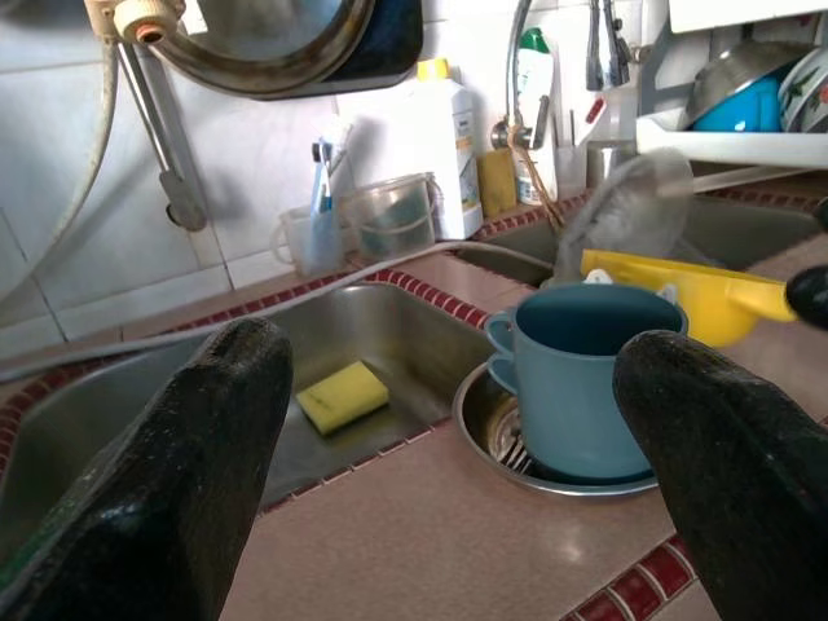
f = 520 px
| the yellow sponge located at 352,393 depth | 62.2 cm |
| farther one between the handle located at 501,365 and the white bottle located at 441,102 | The white bottle |
